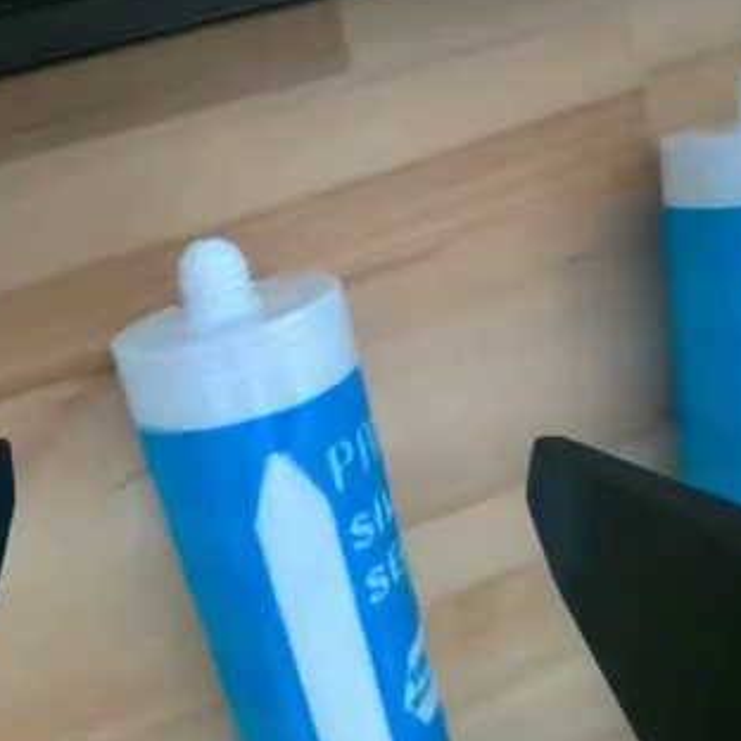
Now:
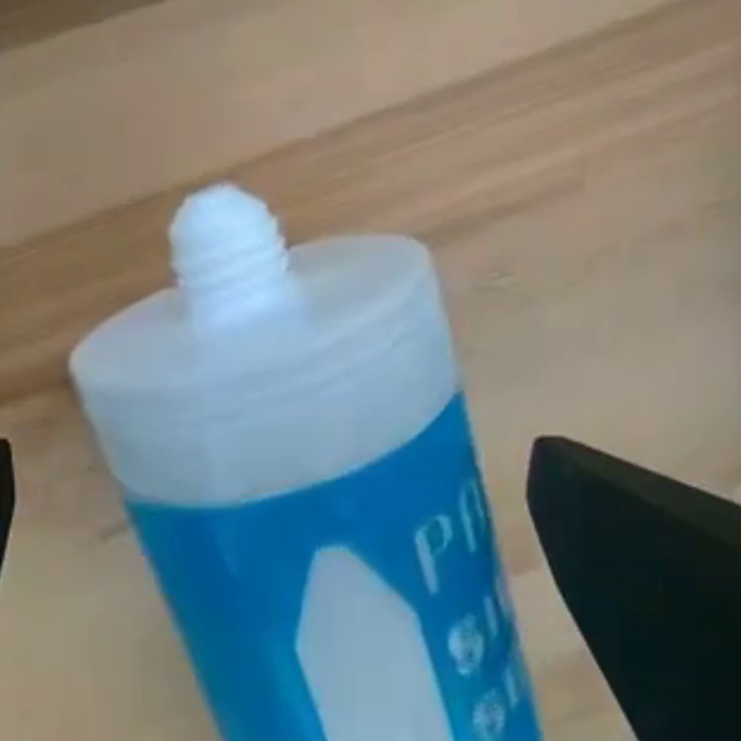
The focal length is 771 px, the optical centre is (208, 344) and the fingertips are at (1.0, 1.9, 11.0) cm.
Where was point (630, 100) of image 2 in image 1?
[477, 193]
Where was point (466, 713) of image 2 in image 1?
[361, 576]
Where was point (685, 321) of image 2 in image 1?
[520, 344]
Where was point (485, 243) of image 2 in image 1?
[379, 286]
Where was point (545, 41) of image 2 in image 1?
[420, 153]
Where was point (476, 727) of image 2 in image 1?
[368, 586]
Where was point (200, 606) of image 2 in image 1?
[191, 502]
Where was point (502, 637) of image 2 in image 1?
[386, 529]
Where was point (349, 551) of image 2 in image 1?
[288, 460]
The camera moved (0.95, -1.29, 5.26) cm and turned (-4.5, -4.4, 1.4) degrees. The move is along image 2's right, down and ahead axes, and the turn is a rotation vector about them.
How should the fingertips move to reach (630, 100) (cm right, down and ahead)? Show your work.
Same point in image 1: (477, 193)
Lens distortion: small
Without the rotation = (477, 193) rotated by (4.5, 4.4, -1.4) degrees = (547, 116)
Parallax in x = 547 - 630 = -83 px
Pixels from centre = 547 - 208 = 339 px
Depth = (focal length * move right - pixels from centre * move ahead) / parallax = (771 * 0.95 - 339 * 5.26) / (-83) = (732.45 - 1783.14) / (-83) = -1050.69 / (-83) = 12.7 cm
Right of the camera = (x - centre x) * depth / focal length = (630 - 208) * 12.7 / 771 = 7.0 cm
Down from the camera = (y - centre y) * depth / focal length = (100 - 344) * 12.7 / 771 = -4.0 cm
From the fingertips = (right, down, depth) - fingertips = (7.0, -4.0, 12.7) - (1.0, 1.9, 11.0) = (6.0, -5.9, 1.7) cm
Between the fingers? no
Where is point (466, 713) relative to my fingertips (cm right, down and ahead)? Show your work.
Same point in image 1: (361, 576)
Lens distortion: small
Without the rotation = (361, 576) rotated by (4.5, 4.4, -1.4) degrees = (425, 510)
Parallax in y = 510 - 713 = -203 px
Pixels from centre = 510 - 344 = 166 px
Depth = (focal length * move down - pixels from centre * move ahead) / parallax = (771 * (-1.29) - 166 * 5.26) / (-203) = (-994.59 - 873.16) / (-203) = -1867.75 / (-203) = 9.2 cm
Right of the camera = (x - centre x) * depth / focal length = (466 - 208) * 9.2 / 771 = 3.1 cm
Down from the camera = (y - centre y) * depth / focal length = (713 - 344) * 9.2 / 771 = 4.4 cm
From the fingertips = (right, down, depth) - fingertips = (3.1, 4.4, 9.2) - (1.0, 1.9, 11.0) = (2.1, 2.5, -1.8) cm
Between the fingers? no
